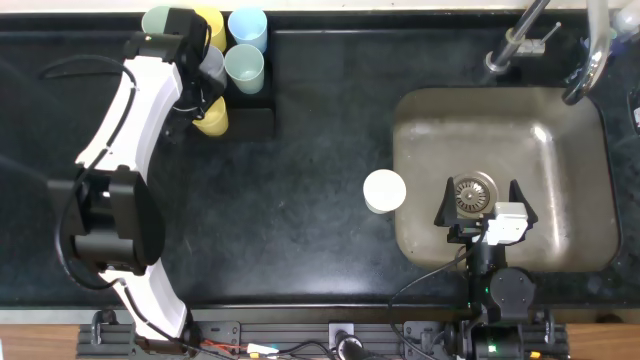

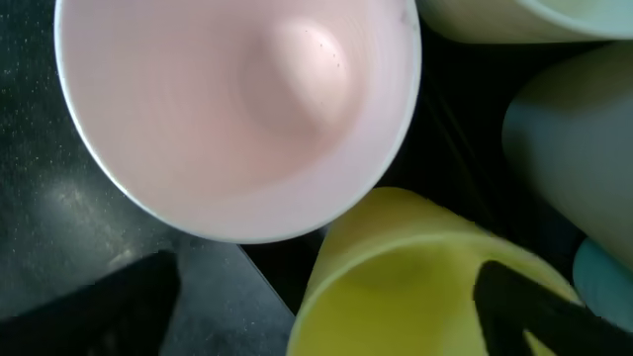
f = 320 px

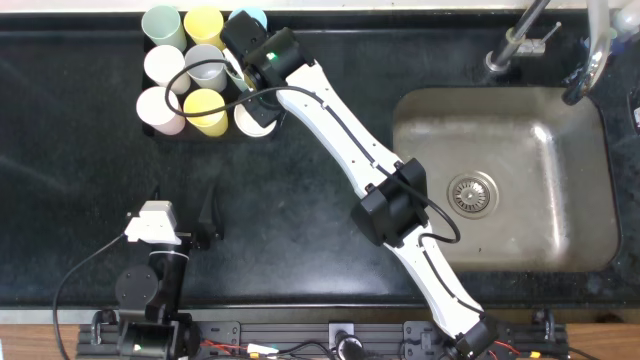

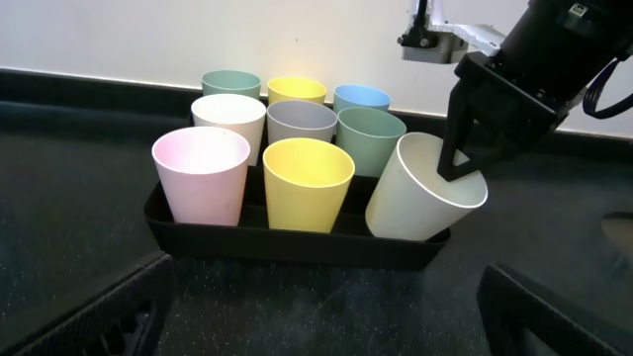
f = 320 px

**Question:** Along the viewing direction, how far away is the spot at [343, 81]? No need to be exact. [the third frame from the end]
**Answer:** The z-distance from the camera to the spot at [343, 81] is 5 inches.

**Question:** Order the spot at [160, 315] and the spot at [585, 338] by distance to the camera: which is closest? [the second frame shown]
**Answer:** Of the spot at [585, 338] and the spot at [160, 315], the one nearer the lens is the spot at [585, 338].

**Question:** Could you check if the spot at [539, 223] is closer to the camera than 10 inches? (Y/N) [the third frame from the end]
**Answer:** Y

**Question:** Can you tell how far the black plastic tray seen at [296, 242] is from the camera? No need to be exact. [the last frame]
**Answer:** The distance between the lens and the black plastic tray seen at [296, 242] is 11 inches.

